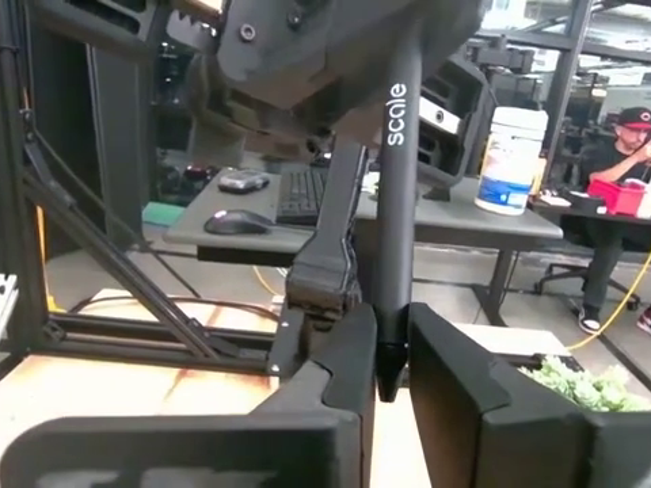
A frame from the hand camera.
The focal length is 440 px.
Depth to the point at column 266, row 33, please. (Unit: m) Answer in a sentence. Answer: In this image, the depth of the point at column 266, row 33 is roughly 0.159 m.
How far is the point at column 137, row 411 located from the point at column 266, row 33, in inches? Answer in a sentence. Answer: The point at column 266, row 33 lies at a distance from the point at column 137, row 411 of about 17.9 in.
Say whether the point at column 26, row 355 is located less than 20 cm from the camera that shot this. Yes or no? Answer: no
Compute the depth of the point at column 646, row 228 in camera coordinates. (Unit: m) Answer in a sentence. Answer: From the viewpoint of this photo, the point at column 646, row 228 is 2.246 m away.
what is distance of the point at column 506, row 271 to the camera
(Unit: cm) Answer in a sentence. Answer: Relative to the camera, the point at column 506, row 271 sits at a depth of 245.1 cm.
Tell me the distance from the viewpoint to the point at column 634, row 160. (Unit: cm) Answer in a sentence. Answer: The distance from the camera to the point at column 634, row 160 is 242.3 cm.
